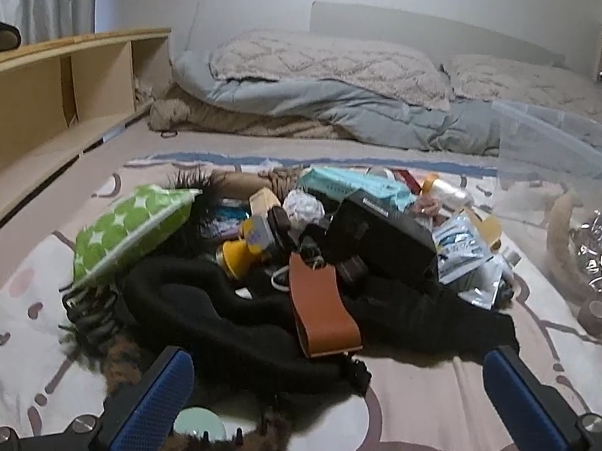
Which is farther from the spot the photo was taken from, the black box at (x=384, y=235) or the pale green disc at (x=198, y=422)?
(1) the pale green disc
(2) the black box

2

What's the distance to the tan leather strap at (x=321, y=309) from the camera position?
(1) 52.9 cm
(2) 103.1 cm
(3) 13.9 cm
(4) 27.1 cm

4

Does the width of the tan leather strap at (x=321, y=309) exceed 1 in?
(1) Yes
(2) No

1

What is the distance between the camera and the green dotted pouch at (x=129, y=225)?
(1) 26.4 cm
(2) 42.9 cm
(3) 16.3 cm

1

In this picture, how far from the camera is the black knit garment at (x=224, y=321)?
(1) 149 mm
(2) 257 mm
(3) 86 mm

2

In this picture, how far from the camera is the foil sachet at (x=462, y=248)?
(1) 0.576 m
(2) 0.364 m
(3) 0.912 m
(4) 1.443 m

2

